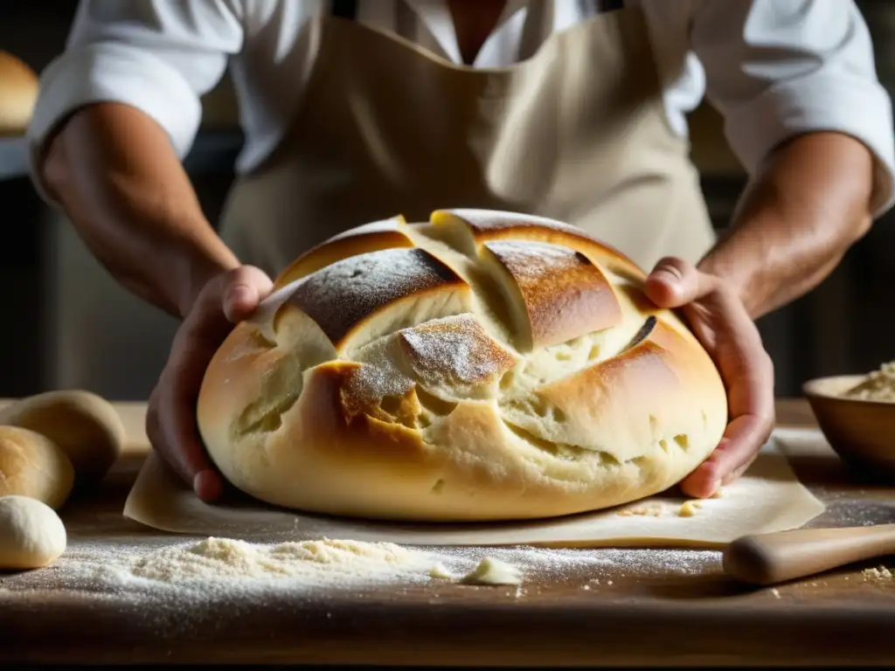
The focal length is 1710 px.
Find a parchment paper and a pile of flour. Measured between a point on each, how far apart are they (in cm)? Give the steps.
Parchment paper: at (602, 528), depth ≈ 110.7 cm
Pile of flour: at (278, 562), depth ≈ 101.5 cm
Gap in the image plane ≈ 20.1 cm
Depth gap = 110.7 - 101.5 = 9.2 cm
Distance = sqrt(gap in the image plane^2 + depth gap^2) = sqrt(20.1^2 + 9.2^2) = 22.1 cm
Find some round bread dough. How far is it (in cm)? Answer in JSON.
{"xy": [458, 377], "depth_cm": 110.5}
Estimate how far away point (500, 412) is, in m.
1.107
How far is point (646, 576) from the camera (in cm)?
101.4
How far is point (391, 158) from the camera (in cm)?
161.0
